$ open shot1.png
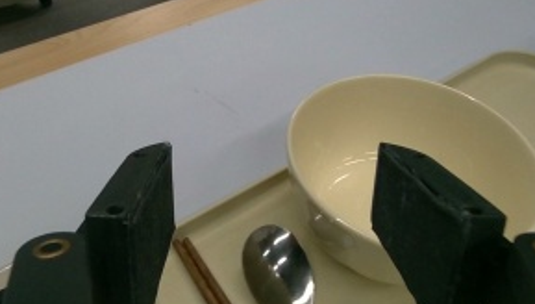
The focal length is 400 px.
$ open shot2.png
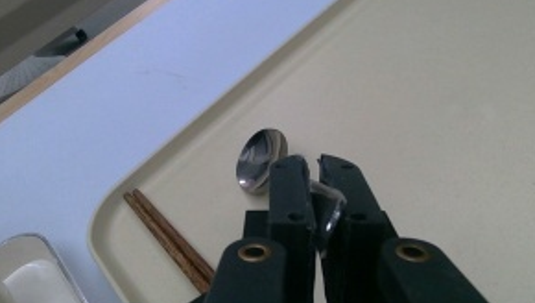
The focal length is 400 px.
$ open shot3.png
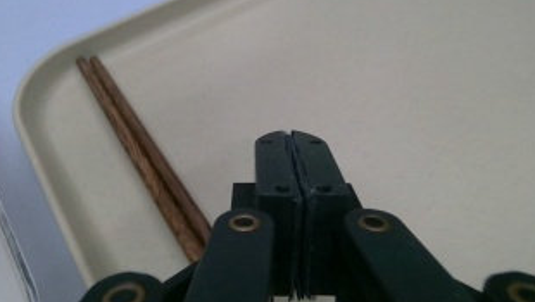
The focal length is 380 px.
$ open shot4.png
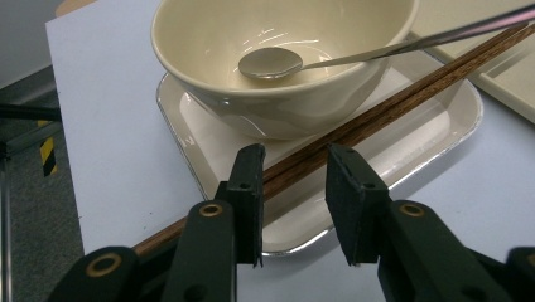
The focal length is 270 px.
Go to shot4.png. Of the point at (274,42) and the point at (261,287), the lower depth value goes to the point at (261,287).
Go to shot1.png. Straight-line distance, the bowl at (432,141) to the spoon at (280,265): 12 cm.
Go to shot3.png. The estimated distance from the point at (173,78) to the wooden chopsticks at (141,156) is 4 cm.
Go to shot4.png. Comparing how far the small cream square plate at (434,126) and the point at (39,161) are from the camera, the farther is the point at (39,161).
